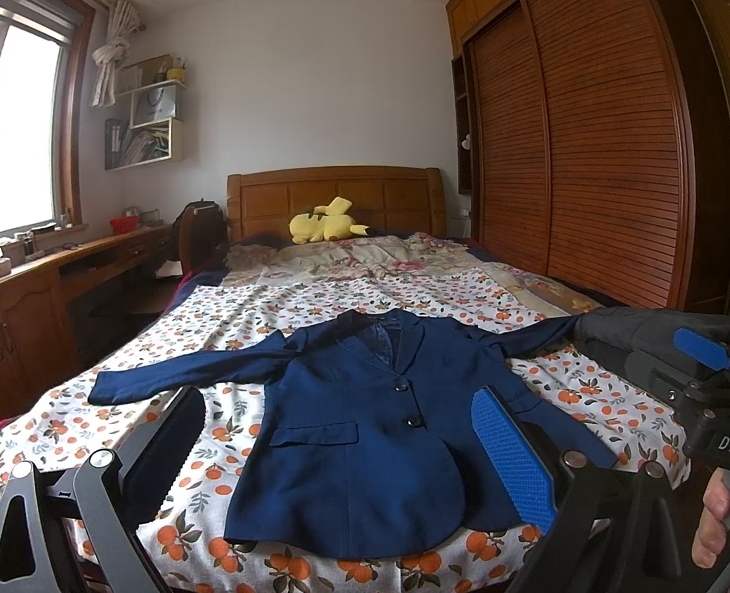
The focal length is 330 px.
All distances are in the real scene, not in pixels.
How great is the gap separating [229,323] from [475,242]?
1571mm

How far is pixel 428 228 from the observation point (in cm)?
222.4

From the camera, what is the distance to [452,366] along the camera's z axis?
664 mm

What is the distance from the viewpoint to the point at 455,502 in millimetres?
307

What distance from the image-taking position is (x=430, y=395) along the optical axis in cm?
55.5

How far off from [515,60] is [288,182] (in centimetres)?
160.3

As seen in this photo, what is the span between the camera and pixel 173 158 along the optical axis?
70.19 inches

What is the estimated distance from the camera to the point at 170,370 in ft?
2.006

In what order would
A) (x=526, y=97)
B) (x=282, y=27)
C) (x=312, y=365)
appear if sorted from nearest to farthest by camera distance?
(x=312, y=365) < (x=526, y=97) < (x=282, y=27)

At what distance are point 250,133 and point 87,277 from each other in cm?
145.9

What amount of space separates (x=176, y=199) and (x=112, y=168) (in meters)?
0.563

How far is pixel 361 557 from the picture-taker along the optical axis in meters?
0.259

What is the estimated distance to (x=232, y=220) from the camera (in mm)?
2038

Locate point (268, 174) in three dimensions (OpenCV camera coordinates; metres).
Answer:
(-0.639, -0.826, 2.052)

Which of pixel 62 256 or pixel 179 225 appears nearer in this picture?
pixel 62 256

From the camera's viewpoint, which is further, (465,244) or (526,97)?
(465,244)

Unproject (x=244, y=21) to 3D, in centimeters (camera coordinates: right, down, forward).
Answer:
(-84.9, -206.8, 169.0)

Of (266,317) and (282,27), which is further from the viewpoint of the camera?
(282,27)

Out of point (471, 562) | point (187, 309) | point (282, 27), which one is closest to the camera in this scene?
point (471, 562)

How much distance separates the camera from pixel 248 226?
2053 mm

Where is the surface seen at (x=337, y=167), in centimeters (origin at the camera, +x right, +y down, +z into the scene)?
(-17.5, -87.2, 211.1)

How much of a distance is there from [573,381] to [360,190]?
1.858 meters

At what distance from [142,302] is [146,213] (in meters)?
1.068
